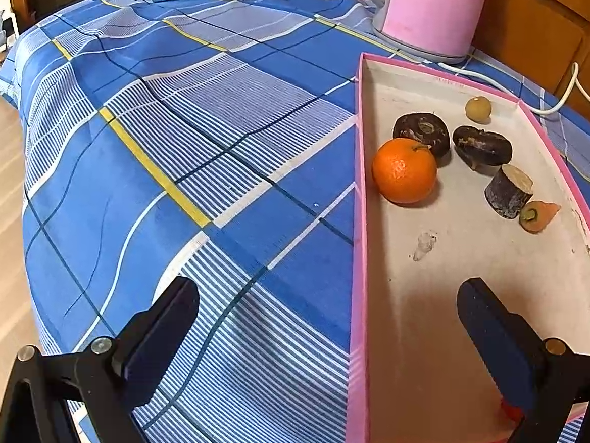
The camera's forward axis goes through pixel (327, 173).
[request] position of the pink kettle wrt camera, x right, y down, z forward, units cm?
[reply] (12.5, -22.6, 31.9)
